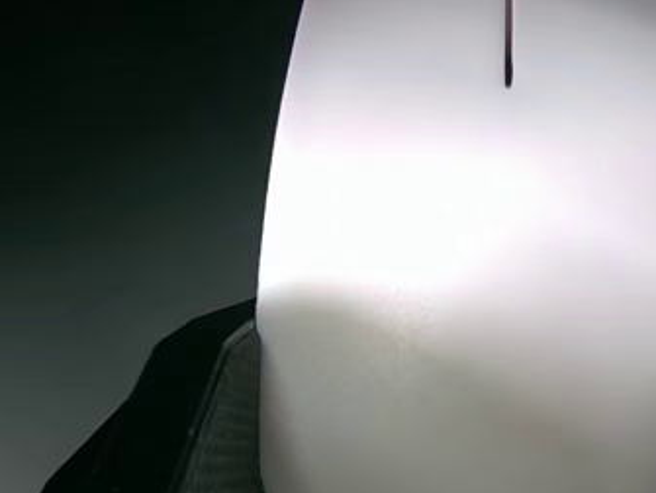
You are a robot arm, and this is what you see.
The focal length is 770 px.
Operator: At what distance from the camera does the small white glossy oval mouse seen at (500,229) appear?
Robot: around 74 millimetres
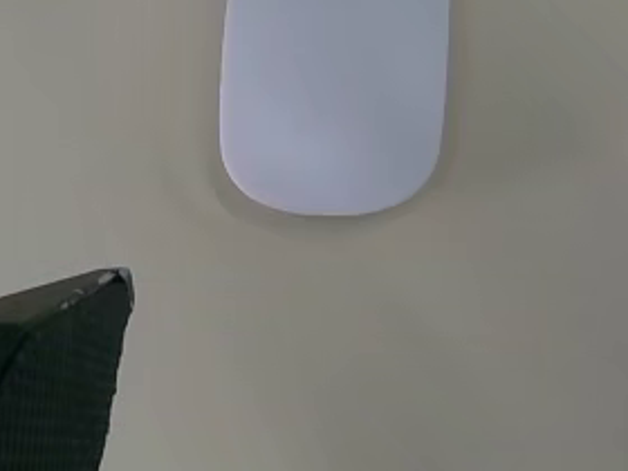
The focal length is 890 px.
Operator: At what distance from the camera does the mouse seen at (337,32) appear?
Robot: around 258 millimetres
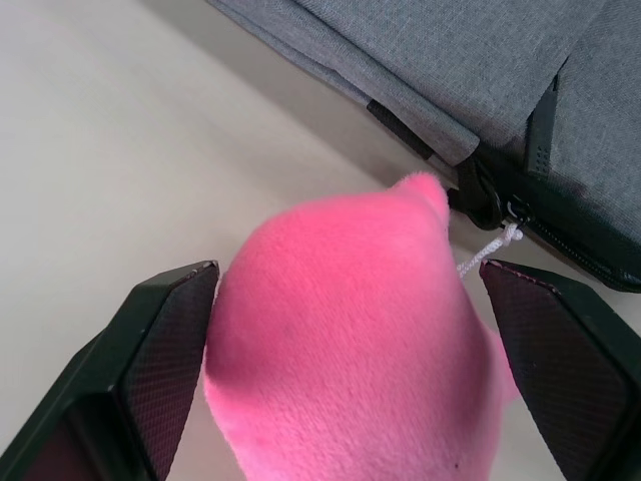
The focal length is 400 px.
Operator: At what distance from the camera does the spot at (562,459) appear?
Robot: around 69 millimetres
